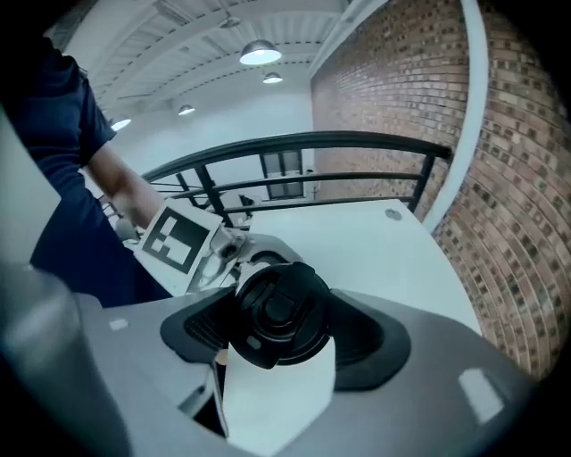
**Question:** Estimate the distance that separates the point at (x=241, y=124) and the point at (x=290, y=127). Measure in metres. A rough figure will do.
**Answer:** 1.64 m.

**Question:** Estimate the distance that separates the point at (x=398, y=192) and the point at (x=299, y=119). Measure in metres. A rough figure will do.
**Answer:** 4.19 m.

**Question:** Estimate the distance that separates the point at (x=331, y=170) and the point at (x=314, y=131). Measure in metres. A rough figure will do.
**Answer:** 2.79 m.

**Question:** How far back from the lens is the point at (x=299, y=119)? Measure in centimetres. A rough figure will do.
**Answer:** 374 cm.

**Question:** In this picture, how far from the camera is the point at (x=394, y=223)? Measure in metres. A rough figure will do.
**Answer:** 0.36 m.

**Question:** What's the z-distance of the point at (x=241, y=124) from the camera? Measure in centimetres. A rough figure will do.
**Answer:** 374 cm.

